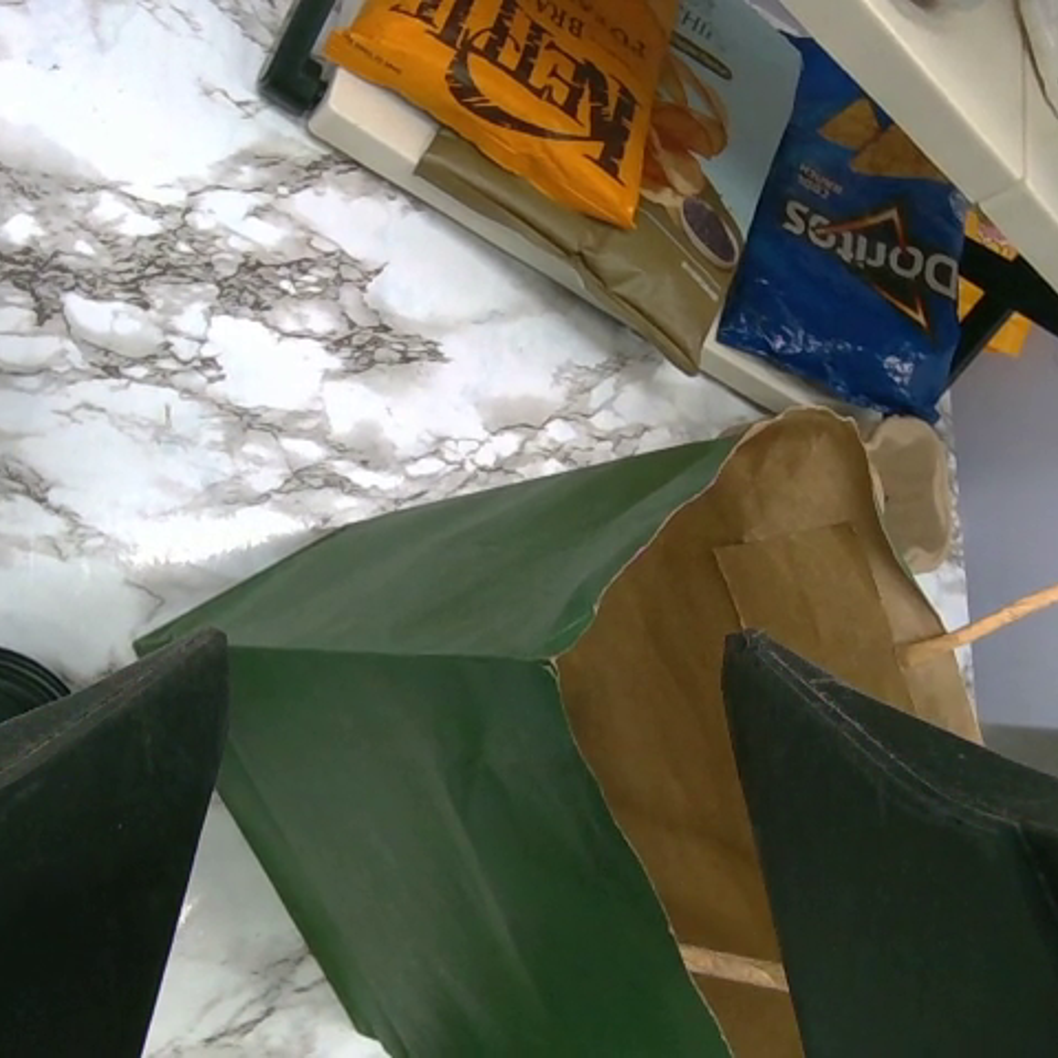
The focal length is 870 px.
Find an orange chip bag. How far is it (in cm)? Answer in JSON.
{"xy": [543, 82], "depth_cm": 41.7}
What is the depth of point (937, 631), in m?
0.225
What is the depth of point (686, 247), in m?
0.489
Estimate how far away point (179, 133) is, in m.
0.385
